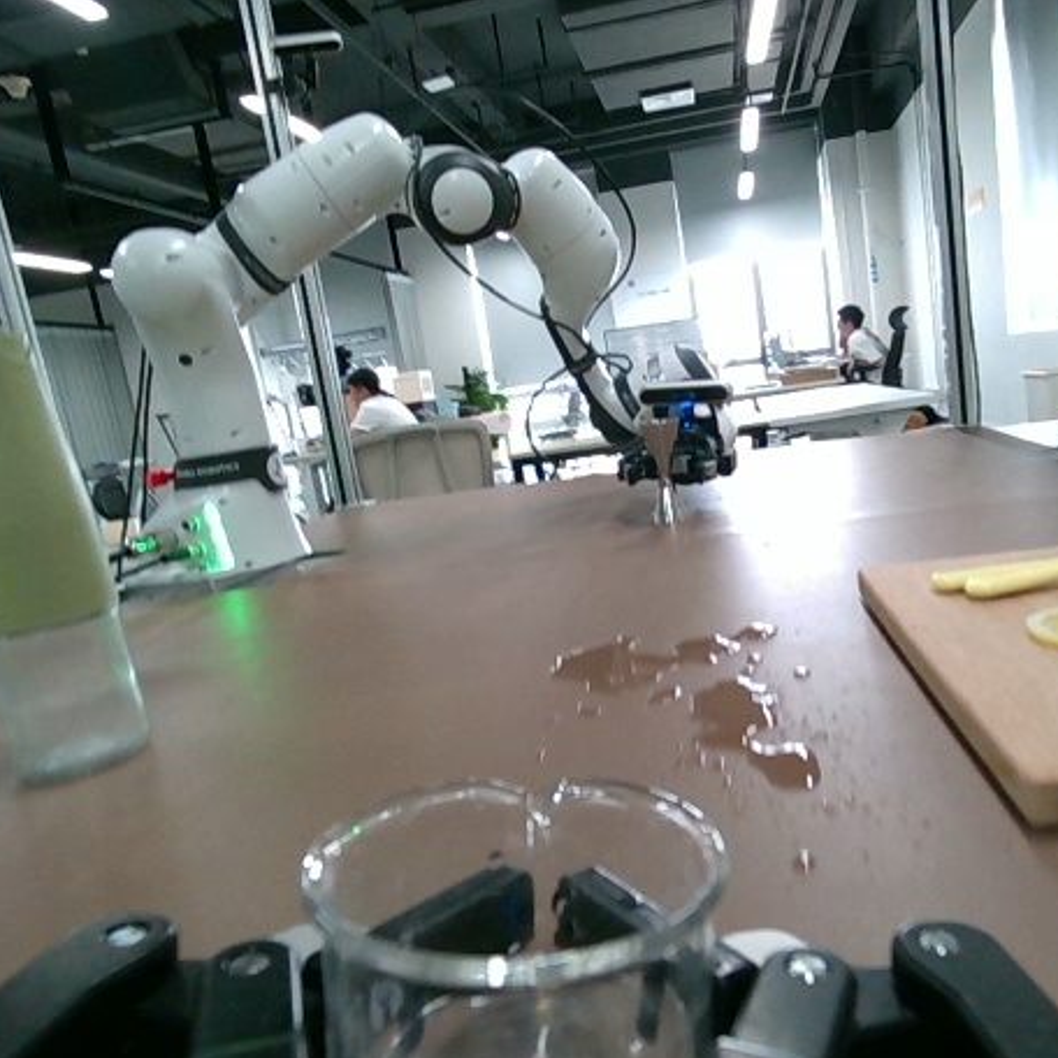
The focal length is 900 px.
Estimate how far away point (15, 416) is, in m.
0.455
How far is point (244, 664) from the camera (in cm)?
66.4
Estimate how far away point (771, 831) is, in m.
0.323
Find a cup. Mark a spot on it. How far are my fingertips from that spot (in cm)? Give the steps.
Where the fingertips would meet: pixel (557, 883), depth ≈ 16.4 cm
Cup: pixel (520, 936), depth ≈ 12.8 cm
Ahead = object depth - fingertip depth = 12.8 - 16.4 = -3.6 cm
Right of the fingertips ≈ -0.3 cm
Down from the fingertips ≈ -0.5 cm
Total distance = sqrt(ahead^2 + right^2 + down^2) = sqrt((-3.6)^2 + (-0.3)^2 + (-0.5)^2) = 3.6 cm
